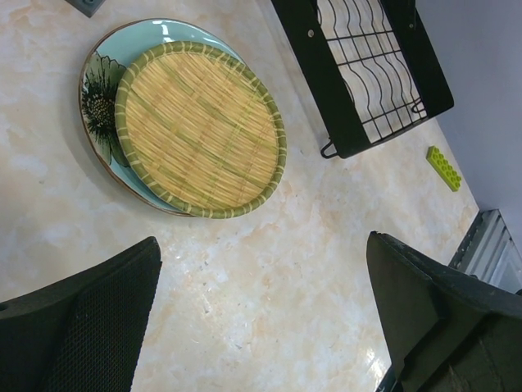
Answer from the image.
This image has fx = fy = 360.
Q: Lateral offset, tool tip to the mint-green plate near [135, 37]?
A) 5 inches to the right
B) 5 inches to the left
A: B
Q: Estimate the distance between the camera and the mint-green plate.
A) 19 inches
B) 13 inches
A: B
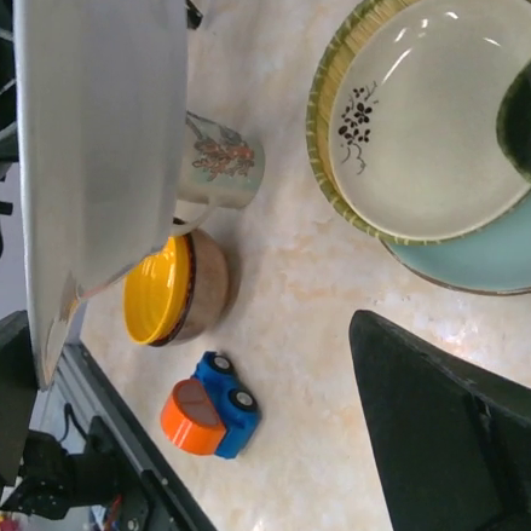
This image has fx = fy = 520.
Q: Lateral offset, tool tip to the cream plate near [454, 91]?
A) 6 inches to the right
B) 6 inches to the left
A: A
Q: Estimate the distance between the camera and the cream plate near [454, 91].
A) 6 inches
B) 13 inches
C) 3 inches
A: B
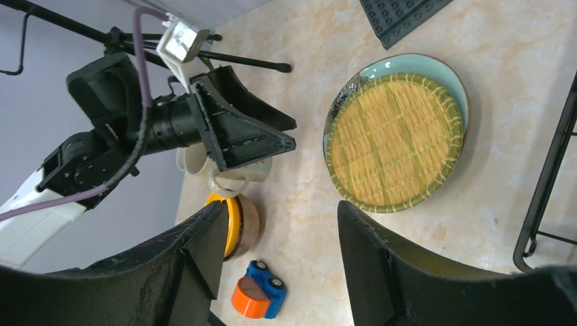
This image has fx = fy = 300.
Q: Lateral offset, tool tip to the beige mug?
A) 7 inches to the left
B) 7 inches to the right
A: A
Q: Estimate the distance between the camera and the mint-green plate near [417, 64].
A) 20 inches
B) 14 inches
C) 29 inches
A: B
